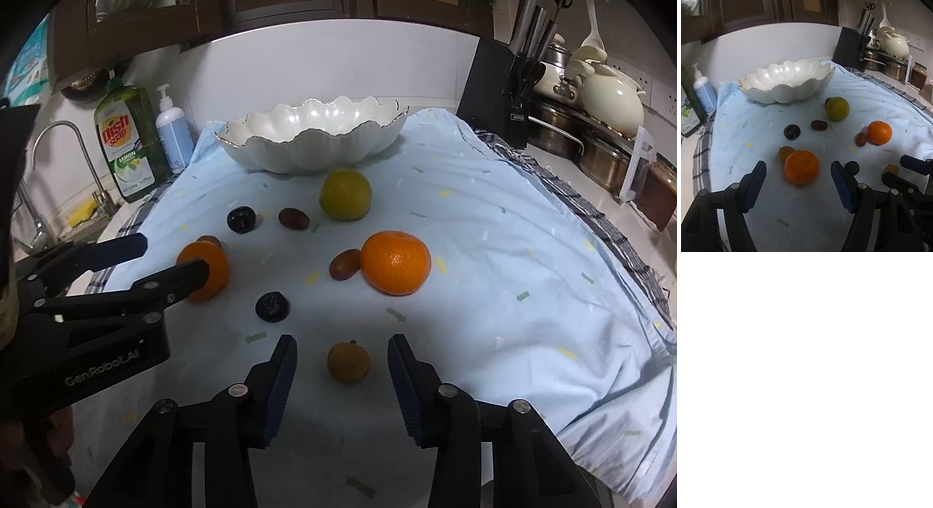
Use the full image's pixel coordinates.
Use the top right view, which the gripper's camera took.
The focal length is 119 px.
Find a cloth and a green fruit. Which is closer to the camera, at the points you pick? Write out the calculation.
Cloth: at (887, 108), depth ≈ 24.3 cm
Green fruit: at (837, 108), depth ≈ 20.6 cm
Compare the depths: 20.6 < 24.3
Answer: green fruit
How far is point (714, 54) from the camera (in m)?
0.263
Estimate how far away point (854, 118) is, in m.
0.230
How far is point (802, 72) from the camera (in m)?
0.404
